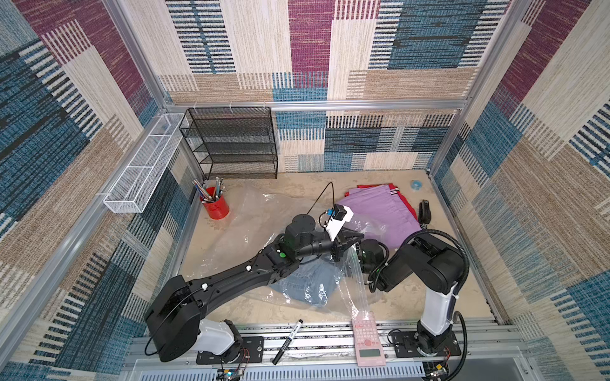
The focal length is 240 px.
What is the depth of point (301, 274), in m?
0.826
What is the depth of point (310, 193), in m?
1.155
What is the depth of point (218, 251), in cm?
96.6
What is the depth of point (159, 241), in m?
0.917
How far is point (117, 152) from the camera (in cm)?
72.3
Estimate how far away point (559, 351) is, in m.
0.656
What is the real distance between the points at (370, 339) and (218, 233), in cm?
70.1
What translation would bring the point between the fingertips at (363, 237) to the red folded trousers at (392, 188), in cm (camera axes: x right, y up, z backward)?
23.2, 15.5, -42.2
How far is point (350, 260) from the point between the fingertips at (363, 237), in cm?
8.0
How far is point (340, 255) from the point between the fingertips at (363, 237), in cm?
9.8
